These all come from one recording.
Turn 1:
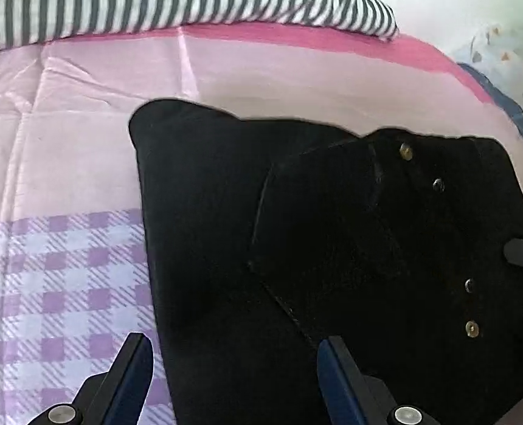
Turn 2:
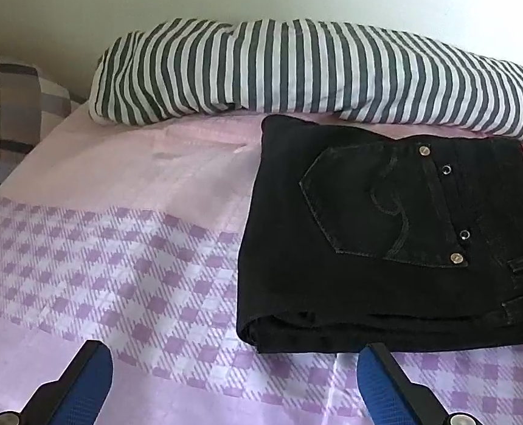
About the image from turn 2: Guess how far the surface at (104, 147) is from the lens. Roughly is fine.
Around 0.42 m
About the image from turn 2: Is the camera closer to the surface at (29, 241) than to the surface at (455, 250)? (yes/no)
No
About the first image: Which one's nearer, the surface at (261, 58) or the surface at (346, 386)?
The surface at (346, 386)
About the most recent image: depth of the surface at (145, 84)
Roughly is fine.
Around 0.43 m
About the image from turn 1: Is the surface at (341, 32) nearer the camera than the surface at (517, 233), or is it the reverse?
The surface at (517, 233)
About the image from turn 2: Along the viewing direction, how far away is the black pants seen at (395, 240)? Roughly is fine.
Around 0.27 m
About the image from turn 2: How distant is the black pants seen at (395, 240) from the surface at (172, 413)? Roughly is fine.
Around 0.20 m
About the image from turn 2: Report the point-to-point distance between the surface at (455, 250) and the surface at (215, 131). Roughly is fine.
Around 0.29 m
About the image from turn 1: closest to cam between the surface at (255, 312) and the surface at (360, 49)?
The surface at (255, 312)
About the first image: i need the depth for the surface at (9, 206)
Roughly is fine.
Around 0.19 m
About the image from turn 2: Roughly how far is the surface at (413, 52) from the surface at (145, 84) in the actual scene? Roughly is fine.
Around 0.33 m
